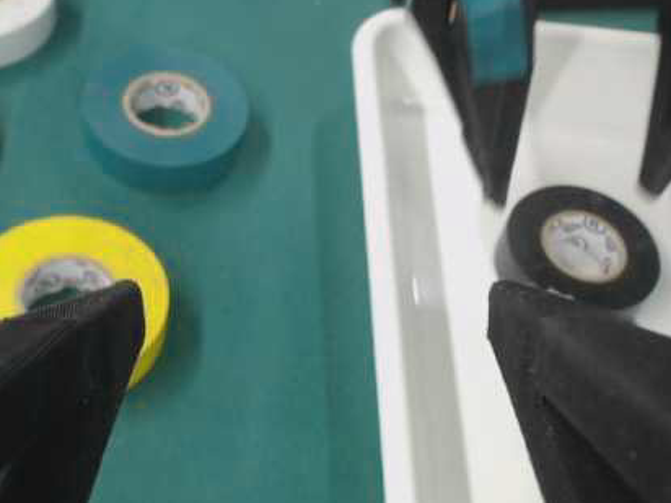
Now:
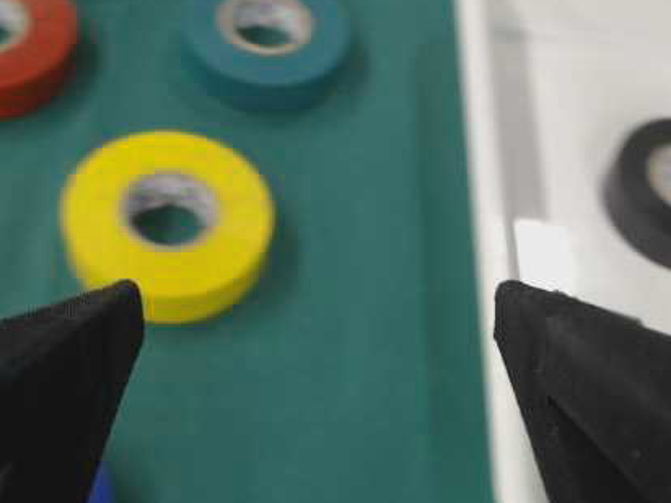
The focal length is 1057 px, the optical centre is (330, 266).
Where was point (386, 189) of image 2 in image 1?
[286, 265]
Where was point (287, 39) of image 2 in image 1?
[187, 120]
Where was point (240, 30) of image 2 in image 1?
[140, 112]
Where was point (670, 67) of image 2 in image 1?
[561, 136]
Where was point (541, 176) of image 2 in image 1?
[438, 247]
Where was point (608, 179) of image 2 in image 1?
[503, 247]
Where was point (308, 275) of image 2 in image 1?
[209, 354]
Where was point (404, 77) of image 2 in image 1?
[303, 154]
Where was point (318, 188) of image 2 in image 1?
[219, 266]
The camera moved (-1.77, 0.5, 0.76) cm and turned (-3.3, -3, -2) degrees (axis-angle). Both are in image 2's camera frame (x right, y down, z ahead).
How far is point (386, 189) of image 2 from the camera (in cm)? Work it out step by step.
Match in image 1: (286, 265)
Lens distortion: small
Without the rotation = (286, 265) rotated by (3.3, 3, 2) degrees = (342, 204)
Parallax in x = 342 − 386 = -44 px
Pixels from centre = 342 − 330 = 12 px
Depth = (focal length × move right − pixels from centre × move ahead) ÷ parallax = (1057 × (-1.77) − 12 × 0.76) ÷ (-44) = (-1870.89 − 9.12) ÷ (-44) = -1880.01 ÷ (-44) = 42.7 cm
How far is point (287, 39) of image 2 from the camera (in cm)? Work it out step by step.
Match in image 1: (187, 120)
Lens distortion: small
Without the rotation = (187, 120) rotated by (3.3, 3, 2) degrees = (248, 54)
Parallax in x = 248 − 287 = -39 px
Pixels from centre = 248 − 330 = -82 px
Depth = (focal length × move right − pixels from centre × move ahead) ÷ parallax = (1057 × (-1.77) − (-82) × 0.76) ÷ (-39) = (-1870.89 − (-62.32)) ÷ (-39) = -1808.57 ÷ (-39) = 46.4 cm
